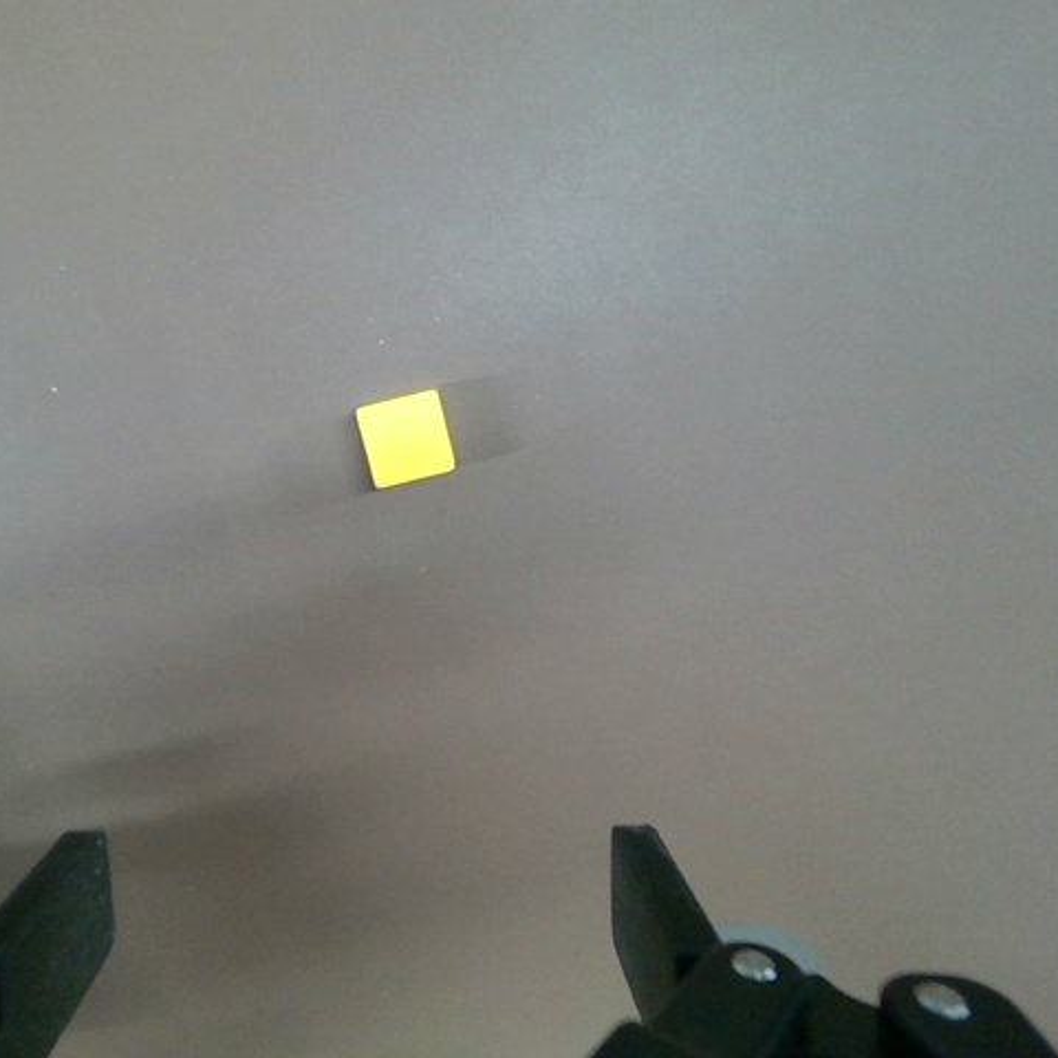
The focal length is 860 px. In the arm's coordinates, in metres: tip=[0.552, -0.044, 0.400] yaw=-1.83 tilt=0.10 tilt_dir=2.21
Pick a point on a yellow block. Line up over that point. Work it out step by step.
Yellow block: at (404, 430)
Where the gripper would land: (434, 502)
Gap right in the image ≈ -0.016 m
Gap up in the image ≈ 0.049 m
Image right, in the arm's axes = (cos(yaw), sin(yaw)) = (cos(-1.83), sin(-1.83)) = (-0.256, -0.967)
Image up, in the arm's axes = (-sin(yaw), cos(yaw)) = (0.967, -0.256)
Move = gap right × image right + gap up × image up = -0.016 × (-0.256, -0.967) + 0.049 × (0.967, -0.256) = (0.051, 0.003) m
Goal = tip + move = (0.552, -0.044) + (0.051, 0.003) = (0.603, -0.041) m
Length of the move = √(0.051² + 0.003²) = 0.051 m
Lined up to begin with (within 0.02 m)? 0.051 ≥ 0.02, so no
